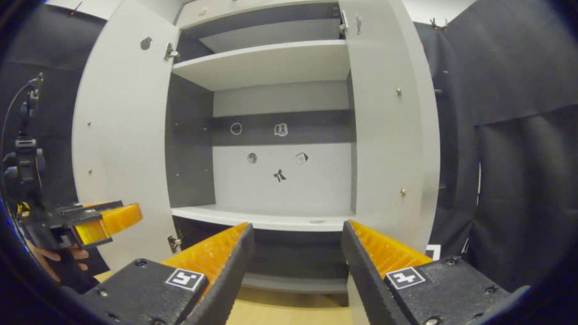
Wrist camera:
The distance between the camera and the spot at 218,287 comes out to 3.0 inches.
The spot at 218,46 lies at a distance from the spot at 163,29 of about 8.9 inches.
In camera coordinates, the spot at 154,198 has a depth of 17.0 inches.
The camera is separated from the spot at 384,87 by 7.4 inches.
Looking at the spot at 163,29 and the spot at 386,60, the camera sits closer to the spot at 386,60.
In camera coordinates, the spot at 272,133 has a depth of 25.3 inches.
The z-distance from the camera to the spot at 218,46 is 22.3 inches.
